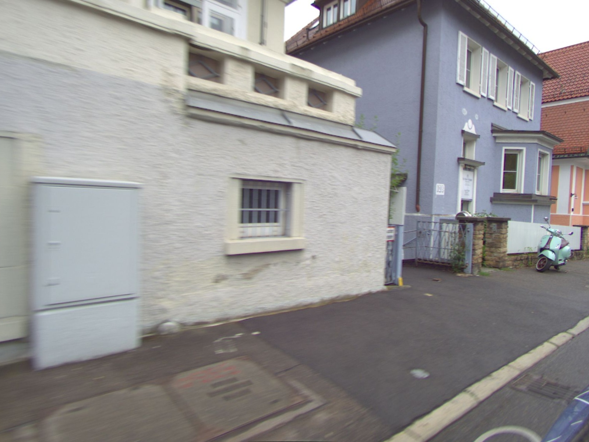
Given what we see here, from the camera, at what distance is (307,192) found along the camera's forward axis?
16.1 feet

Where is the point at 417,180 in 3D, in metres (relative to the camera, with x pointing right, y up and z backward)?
(3.81, 1.21, -11.34)

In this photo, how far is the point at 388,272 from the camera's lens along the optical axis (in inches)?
256

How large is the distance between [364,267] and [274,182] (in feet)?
6.76

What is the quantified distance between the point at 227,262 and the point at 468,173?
34.4 ft

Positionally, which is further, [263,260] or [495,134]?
[495,134]

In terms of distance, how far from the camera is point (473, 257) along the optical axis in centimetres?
853

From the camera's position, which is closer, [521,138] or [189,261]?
[189,261]

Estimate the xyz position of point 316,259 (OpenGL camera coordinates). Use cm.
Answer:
(30, -52, -507)

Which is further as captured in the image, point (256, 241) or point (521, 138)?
point (521, 138)

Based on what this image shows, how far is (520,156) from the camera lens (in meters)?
13.7

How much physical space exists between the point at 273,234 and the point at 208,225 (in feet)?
3.15

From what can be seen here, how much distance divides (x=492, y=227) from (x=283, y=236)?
732cm

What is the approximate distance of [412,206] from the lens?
11.5m

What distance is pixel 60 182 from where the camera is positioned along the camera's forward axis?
9.20ft

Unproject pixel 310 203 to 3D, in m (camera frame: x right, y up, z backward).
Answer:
(0.22, 0.23, -4.94)

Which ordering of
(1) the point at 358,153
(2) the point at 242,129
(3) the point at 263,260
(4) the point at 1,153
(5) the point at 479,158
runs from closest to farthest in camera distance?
1. (4) the point at 1,153
2. (2) the point at 242,129
3. (3) the point at 263,260
4. (1) the point at 358,153
5. (5) the point at 479,158

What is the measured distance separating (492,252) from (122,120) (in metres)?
9.44

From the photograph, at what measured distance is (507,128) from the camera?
43.4ft

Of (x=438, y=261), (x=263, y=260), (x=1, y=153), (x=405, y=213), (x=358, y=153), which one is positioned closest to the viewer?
(x=1, y=153)

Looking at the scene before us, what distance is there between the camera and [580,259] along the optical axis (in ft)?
44.8

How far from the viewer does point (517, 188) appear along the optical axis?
1375 centimetres

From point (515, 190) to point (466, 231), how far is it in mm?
6887
